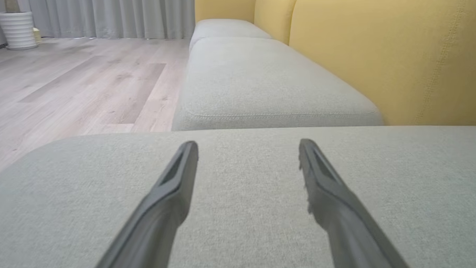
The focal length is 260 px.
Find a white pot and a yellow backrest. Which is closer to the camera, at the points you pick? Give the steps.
White pot: pixel (14, 21), depth ≈ 252.4 cm
Yellow backrest: pixel (427, 39), depth ≈ 60.3 cm
Depths: 60.3 < 252.4
Closer: yellow backrest
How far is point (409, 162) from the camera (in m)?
0.37
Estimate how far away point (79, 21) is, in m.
3.32
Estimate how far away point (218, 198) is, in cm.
29.3
